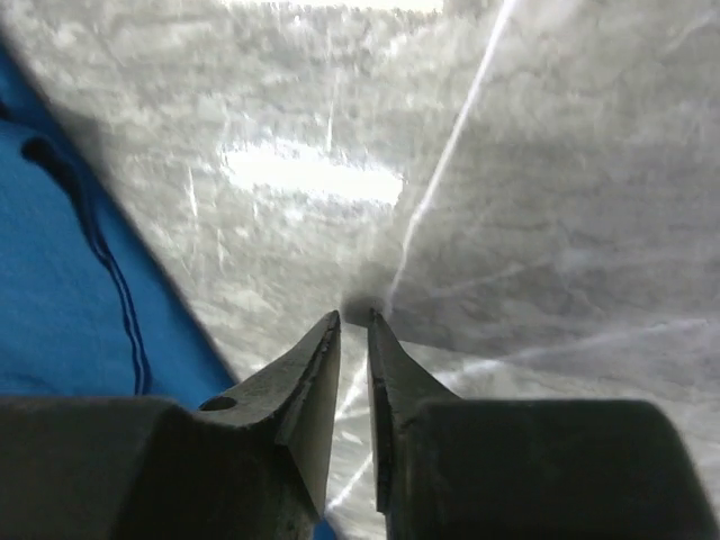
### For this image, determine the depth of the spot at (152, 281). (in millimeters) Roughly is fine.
It's roughly 176 mm from the lens.

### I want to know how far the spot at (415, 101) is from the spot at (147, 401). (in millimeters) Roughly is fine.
Close to 93 mm.

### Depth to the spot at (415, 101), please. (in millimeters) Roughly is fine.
107 mm or so.

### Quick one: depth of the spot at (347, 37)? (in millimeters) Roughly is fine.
About 105 mm from the camera.

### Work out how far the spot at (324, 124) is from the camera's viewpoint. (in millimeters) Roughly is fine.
The camera is 118 mm from the spot at (324, 124).

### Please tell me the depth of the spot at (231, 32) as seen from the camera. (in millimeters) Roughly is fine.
About 114 mm from the camera.

